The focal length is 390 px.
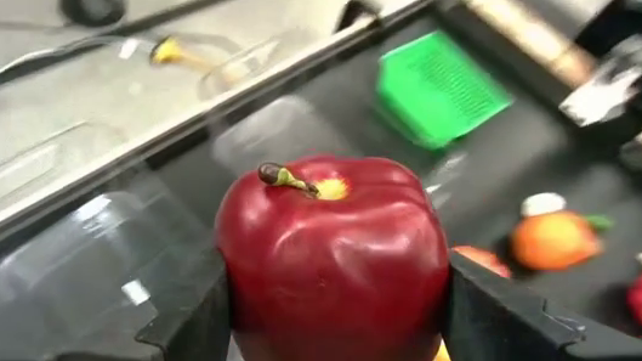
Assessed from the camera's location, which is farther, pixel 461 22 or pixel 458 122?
pixel 461 22

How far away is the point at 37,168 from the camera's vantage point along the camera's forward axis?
373 mm

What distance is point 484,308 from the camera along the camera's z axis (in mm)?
79

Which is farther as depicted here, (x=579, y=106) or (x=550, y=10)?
(x=550, y=10)

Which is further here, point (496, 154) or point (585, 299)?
point (496, 154)

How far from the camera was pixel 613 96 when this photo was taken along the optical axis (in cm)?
63.8

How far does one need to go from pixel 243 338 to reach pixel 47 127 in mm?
1605

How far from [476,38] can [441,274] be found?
71.4 centimetres

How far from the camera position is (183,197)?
43.9 centimetres

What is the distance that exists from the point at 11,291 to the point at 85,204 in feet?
0.346

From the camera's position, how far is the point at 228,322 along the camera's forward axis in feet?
0.299

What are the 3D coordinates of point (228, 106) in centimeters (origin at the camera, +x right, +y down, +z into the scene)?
(-11.7, -9.3, 49.6)

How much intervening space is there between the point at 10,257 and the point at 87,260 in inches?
2.81

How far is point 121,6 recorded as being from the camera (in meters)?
1.679

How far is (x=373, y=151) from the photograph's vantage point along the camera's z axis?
0.538 m

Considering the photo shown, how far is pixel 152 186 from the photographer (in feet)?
1.432

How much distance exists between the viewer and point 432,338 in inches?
3.75

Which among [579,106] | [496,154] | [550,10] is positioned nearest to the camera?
[496,154]

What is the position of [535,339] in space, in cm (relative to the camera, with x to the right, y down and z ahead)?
(3.5, 2.6, 6.5)

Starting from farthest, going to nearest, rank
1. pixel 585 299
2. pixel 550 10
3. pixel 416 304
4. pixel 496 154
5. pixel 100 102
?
1. pixel 100 102
2. pixel 550 10
3. pixel 496 154
4. pixel 585 299
5. pixel 416 304

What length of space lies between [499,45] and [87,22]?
163.6 cm

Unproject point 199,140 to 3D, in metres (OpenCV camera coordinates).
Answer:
(-0.150, -0.049, 0.479)

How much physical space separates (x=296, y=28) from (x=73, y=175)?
5.539ft
